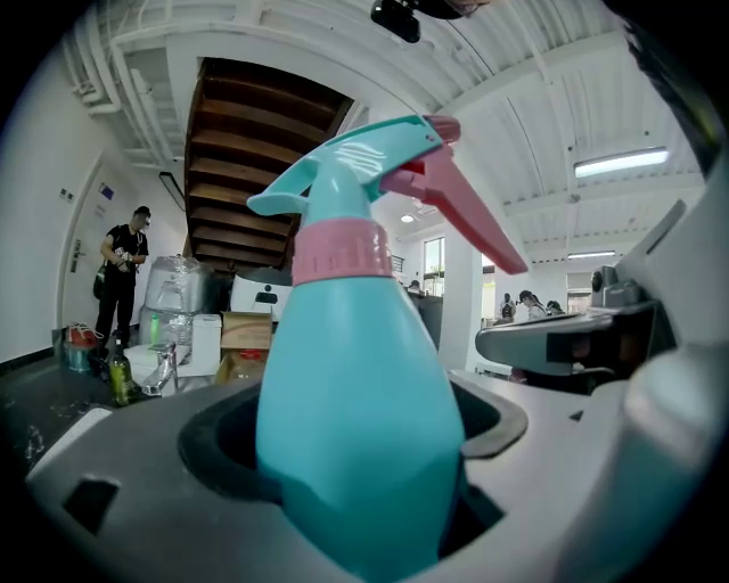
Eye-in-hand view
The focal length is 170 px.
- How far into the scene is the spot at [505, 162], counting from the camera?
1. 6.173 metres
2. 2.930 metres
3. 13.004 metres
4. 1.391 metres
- 4
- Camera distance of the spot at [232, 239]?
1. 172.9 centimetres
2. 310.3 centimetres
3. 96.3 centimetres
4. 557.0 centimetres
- 1
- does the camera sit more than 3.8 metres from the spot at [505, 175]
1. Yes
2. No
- 2
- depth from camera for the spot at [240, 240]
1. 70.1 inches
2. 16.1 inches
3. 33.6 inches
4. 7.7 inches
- 1
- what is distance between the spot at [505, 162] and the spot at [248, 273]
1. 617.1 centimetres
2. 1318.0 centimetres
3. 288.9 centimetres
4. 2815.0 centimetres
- 3
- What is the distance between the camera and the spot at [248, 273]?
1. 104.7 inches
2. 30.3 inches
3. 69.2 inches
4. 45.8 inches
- 4
